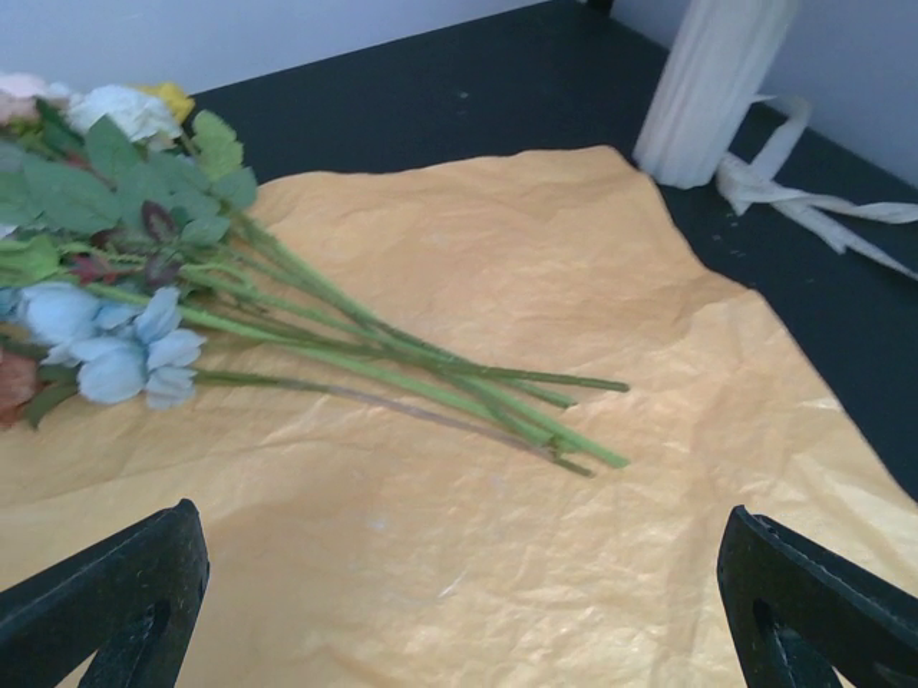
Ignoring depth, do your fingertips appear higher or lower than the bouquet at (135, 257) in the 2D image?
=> Lower
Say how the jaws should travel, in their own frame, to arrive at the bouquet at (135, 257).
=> 206 mm to the left; 27 mm down; 263 mm forward
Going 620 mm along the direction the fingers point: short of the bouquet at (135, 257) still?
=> No
